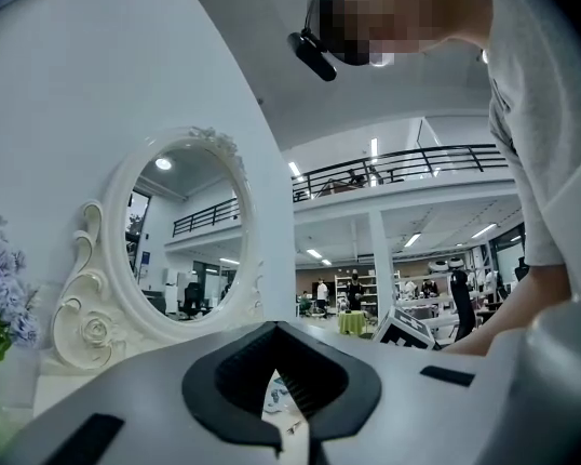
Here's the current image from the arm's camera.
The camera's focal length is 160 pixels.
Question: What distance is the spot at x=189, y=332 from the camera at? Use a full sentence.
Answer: From where the picture was taken, the spot at x=189, y=332 is about 32.1 centimeters away.

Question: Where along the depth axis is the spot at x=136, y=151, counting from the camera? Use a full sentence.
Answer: In this image, the depth of the spot at x=136, y=151 is roughly 25.5 centimeters.

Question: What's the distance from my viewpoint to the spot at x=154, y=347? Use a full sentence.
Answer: The spot at x=154, y=347 sits 23.7 centimeters from the camera.

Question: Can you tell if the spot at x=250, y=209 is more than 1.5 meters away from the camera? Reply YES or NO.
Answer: NO

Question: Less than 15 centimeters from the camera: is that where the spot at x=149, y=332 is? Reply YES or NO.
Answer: NO

